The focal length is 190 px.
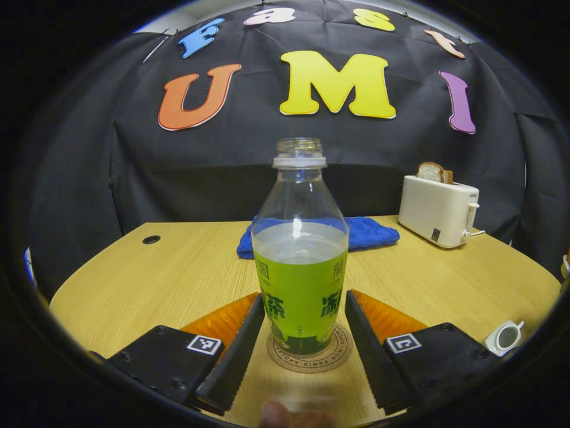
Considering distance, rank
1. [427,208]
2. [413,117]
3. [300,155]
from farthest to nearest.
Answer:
[413,117]
[427,208]
[300,155]

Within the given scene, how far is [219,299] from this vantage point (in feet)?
0.70

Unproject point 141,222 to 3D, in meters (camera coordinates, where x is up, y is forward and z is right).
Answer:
(-0.028, 0.535, -0.519)

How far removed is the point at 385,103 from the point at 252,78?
0.39m

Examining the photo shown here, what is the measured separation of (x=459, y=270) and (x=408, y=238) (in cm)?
16.1

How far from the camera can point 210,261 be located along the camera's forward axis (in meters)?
0.31

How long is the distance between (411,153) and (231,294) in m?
0.59

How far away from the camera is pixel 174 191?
19.57 inches

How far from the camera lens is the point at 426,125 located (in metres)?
0.41

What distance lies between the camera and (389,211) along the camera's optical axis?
0.51 m

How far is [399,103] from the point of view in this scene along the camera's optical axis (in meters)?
0.40

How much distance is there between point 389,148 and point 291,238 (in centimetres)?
49.4

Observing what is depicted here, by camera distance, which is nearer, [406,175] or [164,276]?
[164,276]

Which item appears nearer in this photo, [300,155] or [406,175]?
[300,155]

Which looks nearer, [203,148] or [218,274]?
[218,274]

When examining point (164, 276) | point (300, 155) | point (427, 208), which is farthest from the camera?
point (427, 208)

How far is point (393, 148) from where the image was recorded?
0.43 m

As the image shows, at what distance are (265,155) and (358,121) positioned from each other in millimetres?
270

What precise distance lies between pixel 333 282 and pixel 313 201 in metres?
0.06

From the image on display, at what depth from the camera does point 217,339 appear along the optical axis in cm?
7.6

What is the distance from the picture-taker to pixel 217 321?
99mm

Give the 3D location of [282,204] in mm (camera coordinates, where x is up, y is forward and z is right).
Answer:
(6, 101, -1)

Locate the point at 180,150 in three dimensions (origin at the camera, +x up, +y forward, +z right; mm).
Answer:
(209, 462, -308)
